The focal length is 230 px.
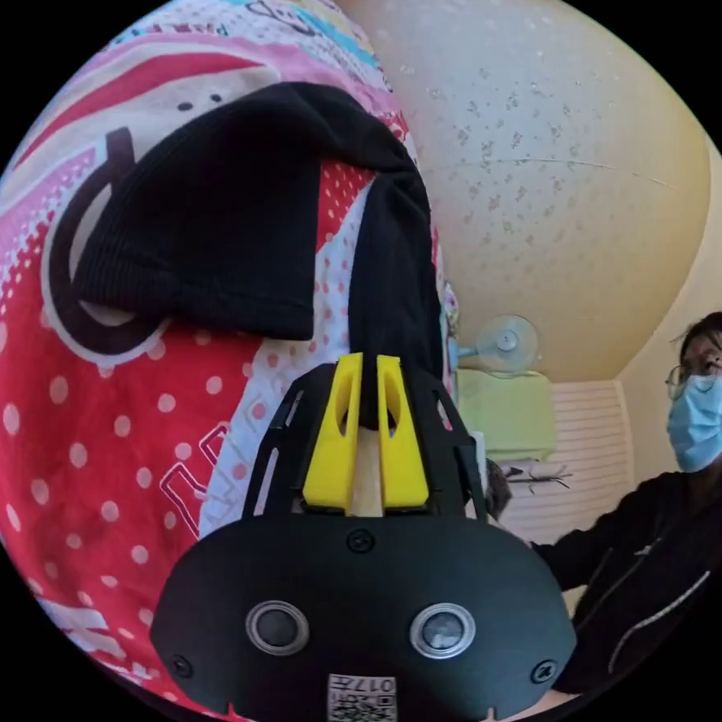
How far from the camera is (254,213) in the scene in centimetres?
11.3

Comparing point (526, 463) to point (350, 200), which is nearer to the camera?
point (350, 200)

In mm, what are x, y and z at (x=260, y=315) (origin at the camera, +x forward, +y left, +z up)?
(116, 54, 25)

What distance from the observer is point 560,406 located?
7.216 feet

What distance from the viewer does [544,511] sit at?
1.73 meters

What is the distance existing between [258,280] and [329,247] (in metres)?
0.10

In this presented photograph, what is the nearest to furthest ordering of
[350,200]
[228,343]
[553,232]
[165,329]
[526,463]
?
[165,329] → [228,343] → [350,200] → [553,232] → [526,463]

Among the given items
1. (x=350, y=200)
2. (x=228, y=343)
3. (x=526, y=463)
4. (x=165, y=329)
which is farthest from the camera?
(x=526, y=463)

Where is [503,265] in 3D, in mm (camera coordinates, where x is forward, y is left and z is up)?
(1307, -969, 654)

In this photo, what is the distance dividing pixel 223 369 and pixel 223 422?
2.8 cm

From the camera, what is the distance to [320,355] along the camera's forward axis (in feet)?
0.59

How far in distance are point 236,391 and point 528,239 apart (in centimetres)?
167.4

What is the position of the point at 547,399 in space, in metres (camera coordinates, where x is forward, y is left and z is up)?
(2.081, -2.127, -0.441)

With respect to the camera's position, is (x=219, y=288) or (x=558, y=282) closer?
(x=219, y=288)

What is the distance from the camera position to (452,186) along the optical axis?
0.97 m

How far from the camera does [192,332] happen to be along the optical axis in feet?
0.30

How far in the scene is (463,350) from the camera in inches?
63.99

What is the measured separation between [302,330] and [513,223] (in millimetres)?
1532

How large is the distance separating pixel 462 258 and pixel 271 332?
5.167 feet

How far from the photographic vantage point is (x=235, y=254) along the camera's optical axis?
0.345ft

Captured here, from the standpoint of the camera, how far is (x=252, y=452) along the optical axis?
120 mm

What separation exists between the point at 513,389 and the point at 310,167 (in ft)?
9.06

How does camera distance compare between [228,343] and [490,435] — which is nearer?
[228,343]
